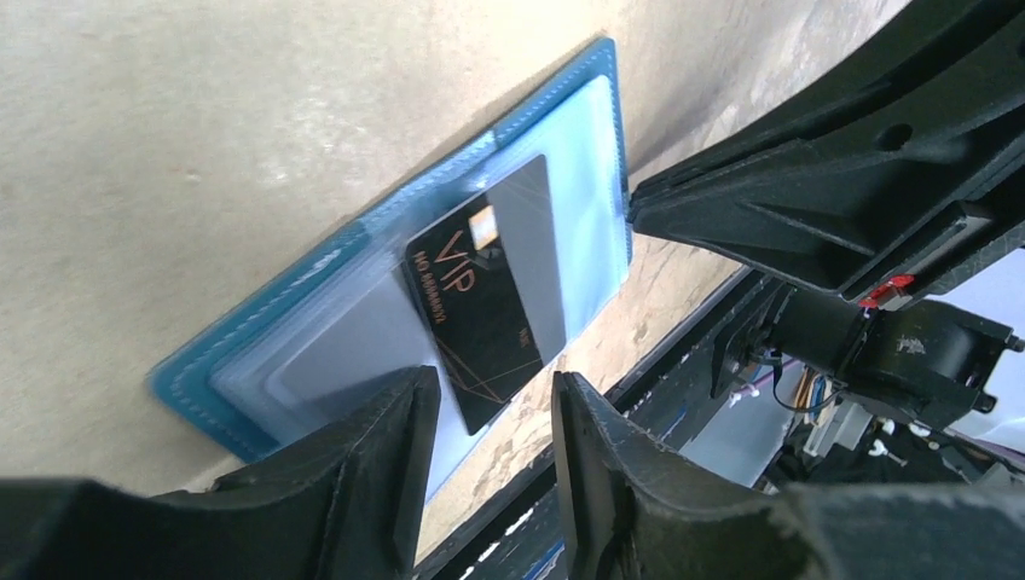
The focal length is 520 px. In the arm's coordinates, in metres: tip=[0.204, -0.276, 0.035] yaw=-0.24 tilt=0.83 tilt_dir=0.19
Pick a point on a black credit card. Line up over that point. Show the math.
Black credit card: at (457, 265)
Going straight down, the gripper lands at: (457, 353)
Offset right in the image ≈ 0.002 m
Offset up in the image ≈ 0.029 m
Image right, in the arm's axes = (cos(yaw), sin(yaw)) = (cos(-0.24), sin(-0.24)) = (0.971, -0.238)
Image up, in the arm's axes = (-sin(yaw), cos(yaw)) = (0.238, 0.971)
Move = offset right × image right + offset up × image up = 0.002 × (0.971, -0.238) + 0.029 × (0.238, 0.971) = (0.009, 0.028) m
Goal = tip + move = (0.204, -0.276) + (0.009, 0.028) = (0.213, -0.248) m
Length of the move = √(0.009² + 0.028²) = 0.029 m
Already lined up (within 0.02 m)? 0.029 ≥ 0.02, so no
